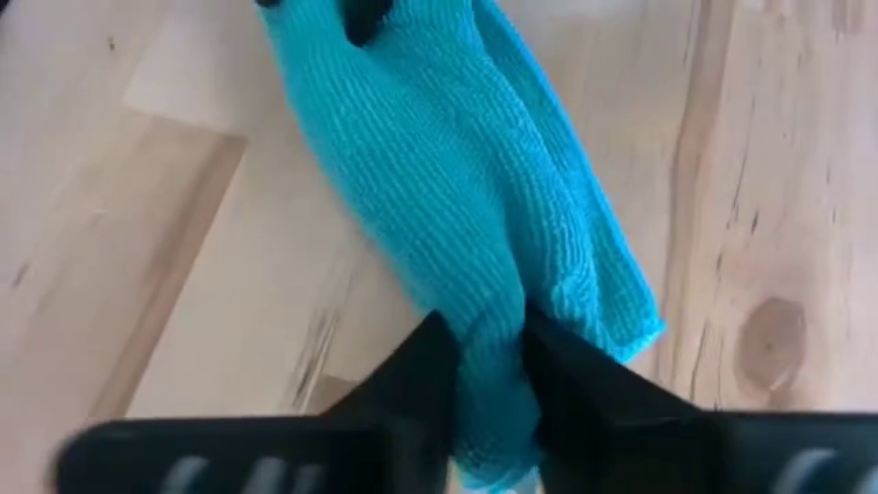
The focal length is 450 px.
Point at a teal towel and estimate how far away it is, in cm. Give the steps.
Position in the image: (434, 124)
Endpoints: (380, 249), (584, 155)
Size in the image = sqrt((584 - 380)^2 + (249 - 155)^2) = 225 px
Real size ≈ 5.3 cm
Distance = focal length * real size / size in the image = 450 * 5.3 / 225 = 10.6 cm
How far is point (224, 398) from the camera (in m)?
0.099
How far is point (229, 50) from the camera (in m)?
0.117
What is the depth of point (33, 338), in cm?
10.2
